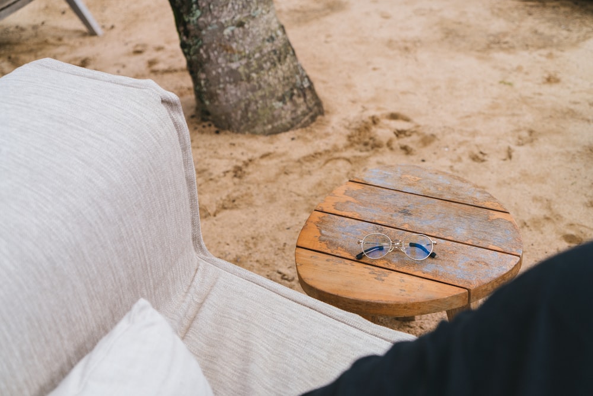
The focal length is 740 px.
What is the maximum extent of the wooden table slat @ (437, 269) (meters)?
That's around 0.388 m.
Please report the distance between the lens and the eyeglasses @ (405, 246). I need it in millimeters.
Estimated at 1371 mm.
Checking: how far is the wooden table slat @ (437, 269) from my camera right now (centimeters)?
The depth is 132.2 cm.
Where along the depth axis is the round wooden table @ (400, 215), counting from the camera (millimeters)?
It's about 1445 mm away.
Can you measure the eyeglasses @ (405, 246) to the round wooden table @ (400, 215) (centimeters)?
Just about 9.2 cm.
